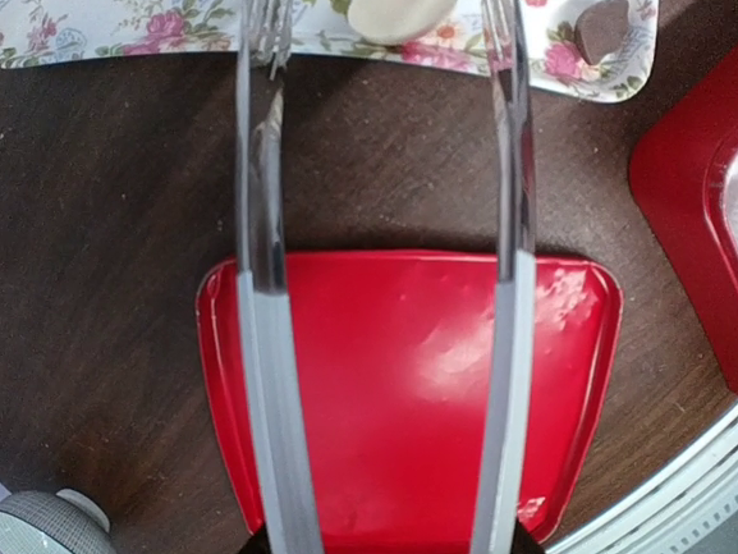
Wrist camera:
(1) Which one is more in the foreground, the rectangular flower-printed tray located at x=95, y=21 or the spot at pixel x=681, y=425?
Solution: The rectangular flower-printed tray located at x=95, y=21
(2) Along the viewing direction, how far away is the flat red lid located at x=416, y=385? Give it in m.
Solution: Approx. 0.194 m
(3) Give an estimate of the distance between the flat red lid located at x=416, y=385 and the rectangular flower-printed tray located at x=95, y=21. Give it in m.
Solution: Approx. 0.224 m
